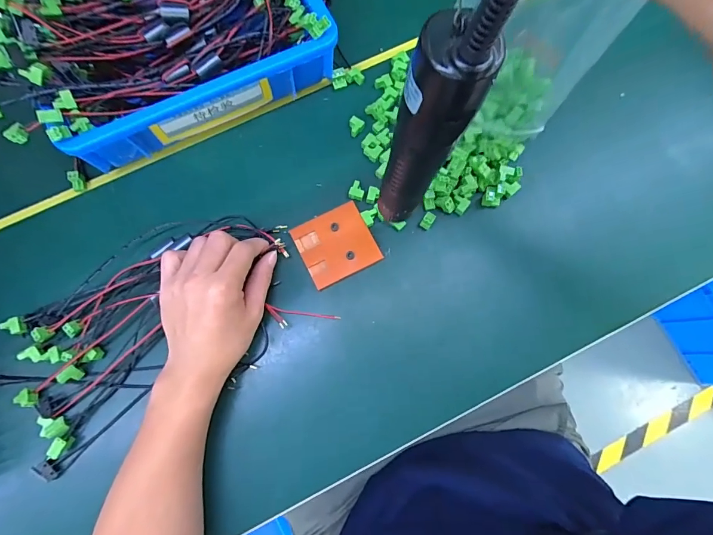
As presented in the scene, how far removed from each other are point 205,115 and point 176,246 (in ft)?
0.470

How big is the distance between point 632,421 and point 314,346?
41.91 inches

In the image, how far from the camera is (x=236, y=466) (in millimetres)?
371

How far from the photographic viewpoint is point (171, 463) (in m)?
0.330

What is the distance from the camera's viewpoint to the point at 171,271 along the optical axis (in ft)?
1.188

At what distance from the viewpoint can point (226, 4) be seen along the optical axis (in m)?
0.405

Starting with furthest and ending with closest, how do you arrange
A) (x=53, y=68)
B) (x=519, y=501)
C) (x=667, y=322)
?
(x=667, y=322)
(x=53, y=68)
(x=519, y=501)

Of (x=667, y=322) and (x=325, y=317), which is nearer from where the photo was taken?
(x=325, y=317)

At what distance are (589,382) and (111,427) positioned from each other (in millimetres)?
1140

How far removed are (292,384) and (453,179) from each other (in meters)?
0.273

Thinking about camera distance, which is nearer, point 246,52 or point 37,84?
point 37,84

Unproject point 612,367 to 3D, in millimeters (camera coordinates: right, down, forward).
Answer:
(701, 275, 1089)

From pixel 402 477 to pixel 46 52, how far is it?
0.561 meters

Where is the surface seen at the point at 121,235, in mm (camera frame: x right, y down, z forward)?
(-257, -35, 420)

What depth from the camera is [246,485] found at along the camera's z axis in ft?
1.204

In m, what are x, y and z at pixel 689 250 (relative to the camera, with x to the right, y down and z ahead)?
(0.337, -0.018, 0.403)

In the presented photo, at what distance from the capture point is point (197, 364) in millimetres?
335

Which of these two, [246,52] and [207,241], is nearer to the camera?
[207,241]

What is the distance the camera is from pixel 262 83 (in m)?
0.415

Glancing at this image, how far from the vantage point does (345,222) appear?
1.362 feet

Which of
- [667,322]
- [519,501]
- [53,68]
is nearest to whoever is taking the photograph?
[519,501]

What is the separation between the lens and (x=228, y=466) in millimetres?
371

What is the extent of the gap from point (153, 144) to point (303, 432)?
345mm
